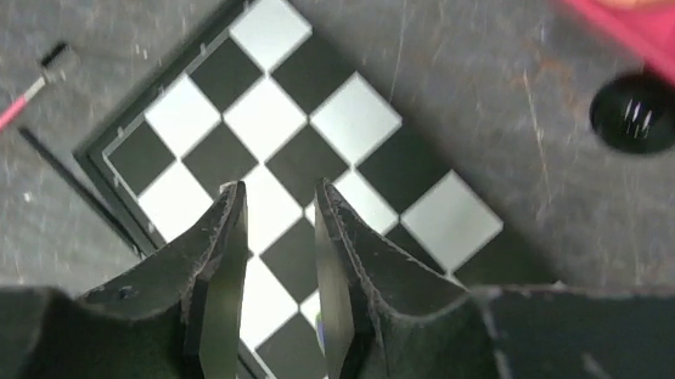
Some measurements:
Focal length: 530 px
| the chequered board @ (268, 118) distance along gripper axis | 11.0 cm |
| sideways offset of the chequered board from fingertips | left by 0.8 cm |
